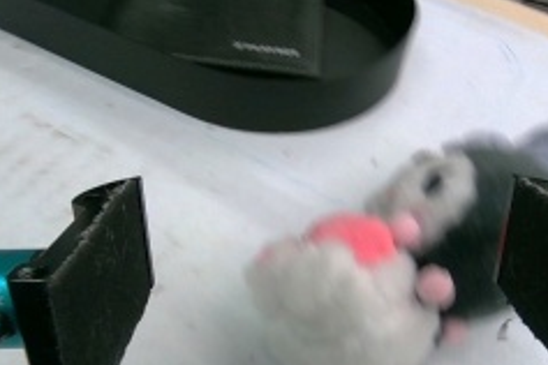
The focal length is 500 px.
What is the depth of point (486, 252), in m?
0.139
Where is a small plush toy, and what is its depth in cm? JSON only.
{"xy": [350, 303], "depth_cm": 12.8}
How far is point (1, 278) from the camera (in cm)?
8.1
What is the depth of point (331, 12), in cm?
30.0
